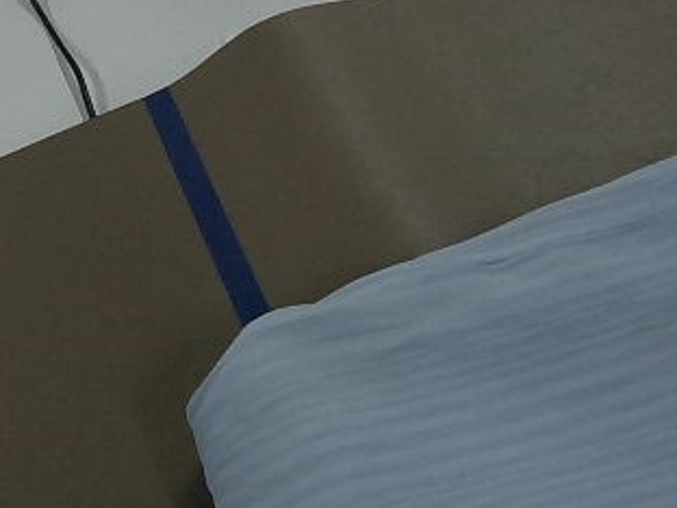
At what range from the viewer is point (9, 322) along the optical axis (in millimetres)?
320

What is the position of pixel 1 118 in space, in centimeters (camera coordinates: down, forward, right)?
(-7.0, 50.8, -17.5)

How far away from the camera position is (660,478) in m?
0.268

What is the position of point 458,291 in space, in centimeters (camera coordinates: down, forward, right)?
(1.0, 28.3, 3.3)

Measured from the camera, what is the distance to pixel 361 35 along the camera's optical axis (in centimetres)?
36.1

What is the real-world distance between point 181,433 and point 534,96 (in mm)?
159

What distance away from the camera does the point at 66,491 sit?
0.949ft

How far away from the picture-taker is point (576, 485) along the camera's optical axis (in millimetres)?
266

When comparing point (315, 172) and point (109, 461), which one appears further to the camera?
point (315, 172)

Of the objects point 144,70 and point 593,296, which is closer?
point 593,296

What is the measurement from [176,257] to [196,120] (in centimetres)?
5.5

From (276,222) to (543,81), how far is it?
10.2cm

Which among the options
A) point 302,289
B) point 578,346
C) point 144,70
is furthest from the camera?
point 144,70

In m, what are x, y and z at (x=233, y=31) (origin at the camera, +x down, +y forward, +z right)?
(-0.117, 0.521, -0.055)

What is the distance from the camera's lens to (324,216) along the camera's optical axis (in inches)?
12.81

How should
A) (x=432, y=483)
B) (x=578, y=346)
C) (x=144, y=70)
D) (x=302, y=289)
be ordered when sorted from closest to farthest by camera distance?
(x=432, y=483) < (x=578, y=346) < (x=302, y=289) < (x=144, y=70)

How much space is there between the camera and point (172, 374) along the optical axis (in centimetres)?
30.5

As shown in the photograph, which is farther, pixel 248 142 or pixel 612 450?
pixel 248 142

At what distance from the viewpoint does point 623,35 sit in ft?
1.142

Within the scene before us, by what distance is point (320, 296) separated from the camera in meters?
0.313

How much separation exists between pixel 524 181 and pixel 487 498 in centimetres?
10.7

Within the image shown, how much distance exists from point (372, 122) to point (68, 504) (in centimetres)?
15.5

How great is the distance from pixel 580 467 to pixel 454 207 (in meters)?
0.091
